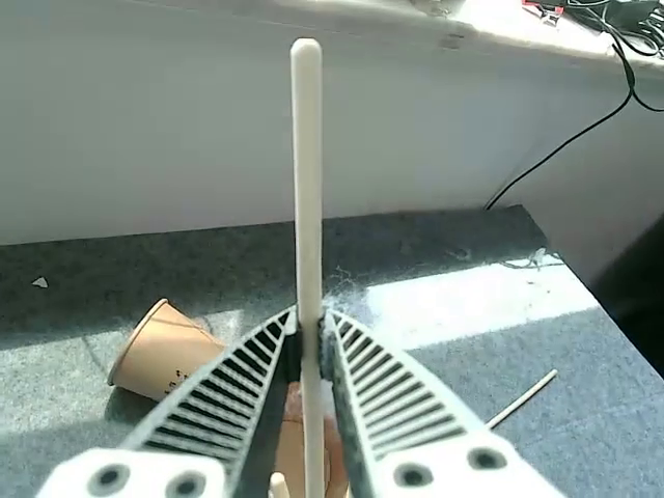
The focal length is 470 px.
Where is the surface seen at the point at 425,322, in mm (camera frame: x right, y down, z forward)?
(102, 80, 512)

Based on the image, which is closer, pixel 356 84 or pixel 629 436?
pixel 356 84

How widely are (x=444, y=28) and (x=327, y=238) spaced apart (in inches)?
9.92

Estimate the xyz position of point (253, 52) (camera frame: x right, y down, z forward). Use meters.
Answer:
(-0.060, -0.149, 0.356)

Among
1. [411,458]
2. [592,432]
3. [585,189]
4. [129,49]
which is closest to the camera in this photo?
[411,458]

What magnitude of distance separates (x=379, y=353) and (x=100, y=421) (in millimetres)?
313

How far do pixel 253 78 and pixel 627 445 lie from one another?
0.512 m

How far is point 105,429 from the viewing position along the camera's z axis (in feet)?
1.123

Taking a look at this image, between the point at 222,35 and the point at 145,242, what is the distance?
0.218m

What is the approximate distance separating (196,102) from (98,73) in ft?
0.239

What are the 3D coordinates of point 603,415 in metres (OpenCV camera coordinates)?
(0.289, 0.178, 0.501)

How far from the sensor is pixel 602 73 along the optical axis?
0.546 metres

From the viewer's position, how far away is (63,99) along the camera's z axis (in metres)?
0.329

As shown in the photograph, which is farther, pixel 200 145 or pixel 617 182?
pixel 617 182

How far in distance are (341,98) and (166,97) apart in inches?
6.02

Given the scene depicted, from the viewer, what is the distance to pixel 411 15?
1.233ft

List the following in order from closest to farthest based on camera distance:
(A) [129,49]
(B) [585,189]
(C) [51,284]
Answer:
(A) [129,49] < (C) [51,284] < (B) [585,189]

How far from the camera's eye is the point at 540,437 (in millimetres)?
458

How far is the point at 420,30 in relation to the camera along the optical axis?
0.388m

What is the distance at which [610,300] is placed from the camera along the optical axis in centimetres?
149.5

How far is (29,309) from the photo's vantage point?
382mm

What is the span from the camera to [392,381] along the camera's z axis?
101 mm

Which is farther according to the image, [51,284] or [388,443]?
[51,284]
